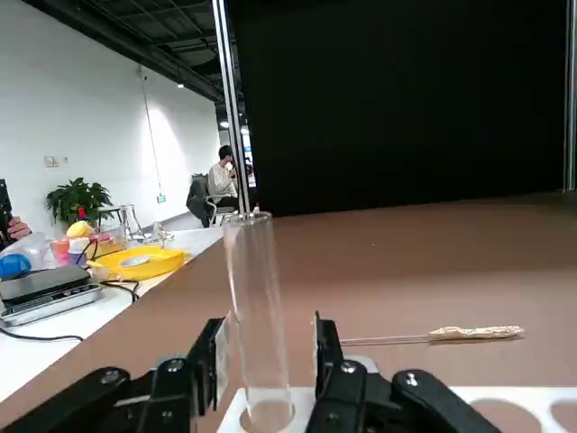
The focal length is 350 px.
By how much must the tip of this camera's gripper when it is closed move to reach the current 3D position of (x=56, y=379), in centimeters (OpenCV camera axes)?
(-24.1, 11.8, 21.4)

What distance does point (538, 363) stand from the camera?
30.3cm

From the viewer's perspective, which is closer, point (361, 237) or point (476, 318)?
point (476, 318)

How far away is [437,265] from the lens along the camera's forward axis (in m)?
0.587

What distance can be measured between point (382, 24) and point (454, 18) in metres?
0.232

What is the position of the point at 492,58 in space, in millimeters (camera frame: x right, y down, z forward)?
(673, -542, 1151)

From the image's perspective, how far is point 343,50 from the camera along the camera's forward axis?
1.218 metres

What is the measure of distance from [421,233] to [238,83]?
872mm

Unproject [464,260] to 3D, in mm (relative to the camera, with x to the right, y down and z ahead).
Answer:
(299, 67, 597)

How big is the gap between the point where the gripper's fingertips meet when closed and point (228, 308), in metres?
0.377

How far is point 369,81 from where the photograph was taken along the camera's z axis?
4.034 ft

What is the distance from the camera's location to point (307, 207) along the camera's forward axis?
1361mm

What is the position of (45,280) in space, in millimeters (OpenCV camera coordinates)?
(-462, 113, 655)

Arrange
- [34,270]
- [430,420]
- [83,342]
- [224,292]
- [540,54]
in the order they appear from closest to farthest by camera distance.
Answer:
[430,420]
[83,342]
[224,292]
[34,270]
[540,54]

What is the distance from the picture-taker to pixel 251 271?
142 millimetres

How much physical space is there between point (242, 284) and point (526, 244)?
2.228 ft

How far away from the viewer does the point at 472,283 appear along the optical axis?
19.32 inches

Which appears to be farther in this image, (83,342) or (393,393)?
(83,342)

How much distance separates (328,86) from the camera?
125.3 cm

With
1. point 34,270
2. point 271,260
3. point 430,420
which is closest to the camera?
point 430,420

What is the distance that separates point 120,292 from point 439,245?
0.631 meters

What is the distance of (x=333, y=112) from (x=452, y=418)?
127.3cm

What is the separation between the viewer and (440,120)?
4.009 feet

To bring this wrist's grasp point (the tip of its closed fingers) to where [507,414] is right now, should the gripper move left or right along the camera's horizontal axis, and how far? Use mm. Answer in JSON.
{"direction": "right", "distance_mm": 164}

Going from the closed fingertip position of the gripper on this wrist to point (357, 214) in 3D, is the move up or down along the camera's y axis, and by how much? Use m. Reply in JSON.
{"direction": "up", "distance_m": 0.075}

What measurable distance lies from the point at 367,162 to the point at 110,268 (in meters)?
0.930
